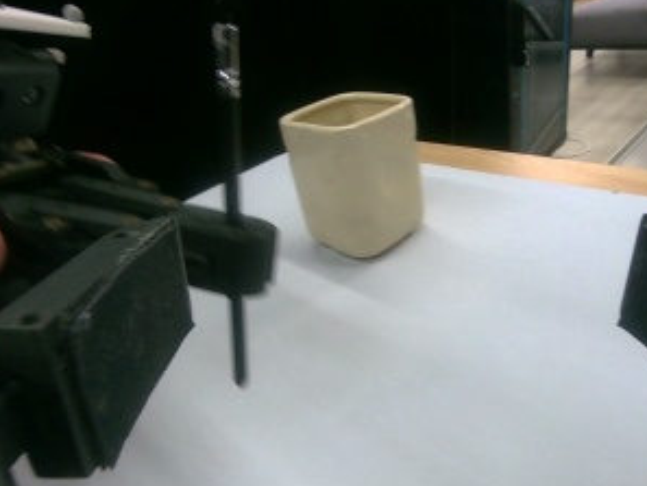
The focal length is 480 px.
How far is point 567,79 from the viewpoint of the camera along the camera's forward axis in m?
1.931

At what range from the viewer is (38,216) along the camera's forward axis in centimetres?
16.0

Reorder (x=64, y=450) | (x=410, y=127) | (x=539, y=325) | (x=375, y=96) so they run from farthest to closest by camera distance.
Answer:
(x=375, y=96) → (x=410, y=127) → (x=539, y=325) → (x=64, y=450)

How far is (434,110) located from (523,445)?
1.356m

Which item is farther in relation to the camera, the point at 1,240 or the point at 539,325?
the point at 539,325

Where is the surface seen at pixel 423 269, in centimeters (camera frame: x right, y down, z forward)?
(7.5, 1.9, 34.6)

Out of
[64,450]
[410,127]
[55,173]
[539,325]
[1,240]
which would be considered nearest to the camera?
[64,450]

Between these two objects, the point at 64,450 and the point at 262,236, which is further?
the point at 262,236

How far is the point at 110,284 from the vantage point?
0.070m

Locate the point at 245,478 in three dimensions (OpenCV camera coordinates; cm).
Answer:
(-3.7, 11.4, 23.1)

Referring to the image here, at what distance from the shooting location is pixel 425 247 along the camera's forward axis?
0.371m

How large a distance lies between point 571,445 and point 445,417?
0.059 meters

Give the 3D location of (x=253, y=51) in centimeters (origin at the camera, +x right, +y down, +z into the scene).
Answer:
(-16.8, -47.4, 119.7)

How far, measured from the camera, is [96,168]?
0.208 m

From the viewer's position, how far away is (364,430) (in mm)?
237

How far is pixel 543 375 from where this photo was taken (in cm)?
23.9

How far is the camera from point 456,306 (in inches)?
11.89

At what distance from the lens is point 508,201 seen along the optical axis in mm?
404

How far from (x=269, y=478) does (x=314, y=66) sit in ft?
3.948

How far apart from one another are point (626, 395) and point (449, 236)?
18.4cm

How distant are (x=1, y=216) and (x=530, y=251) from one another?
30.9cm

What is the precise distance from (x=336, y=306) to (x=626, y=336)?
180mm

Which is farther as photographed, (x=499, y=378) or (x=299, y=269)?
(x=299, y=269)
